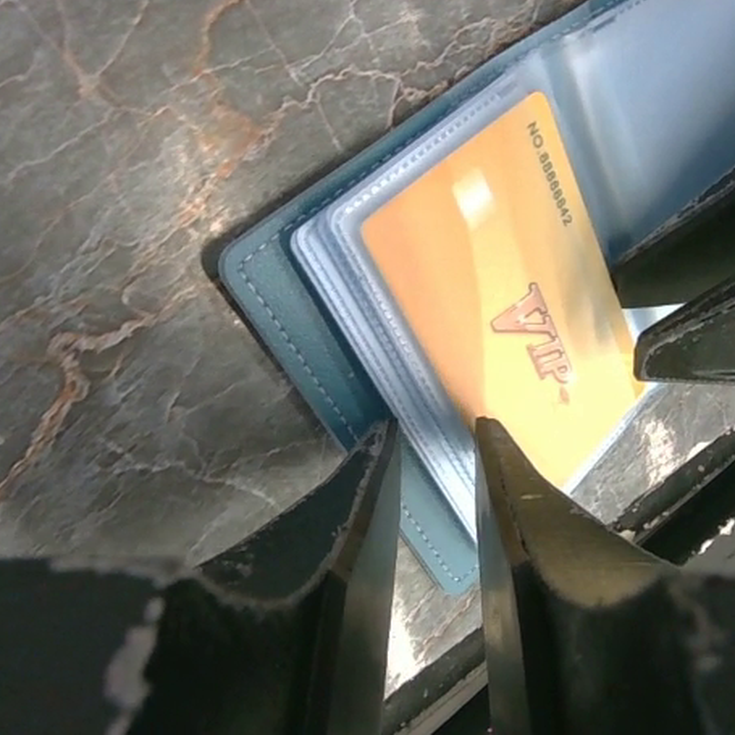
Would the orange VIP card at pixel (478, 241) be right of centre in a horizontally flipped copy of this image?
Answer:
no
If this photo were rotated 180 degrees, which side would the card holder at pixel (646, 157) be on, left or right?
Answer:
left
To push the orange VIP card at pixel (478, 241) off the nearer of the photo's left and right edges, which side of it do I poke, right or left?
Answer:
left
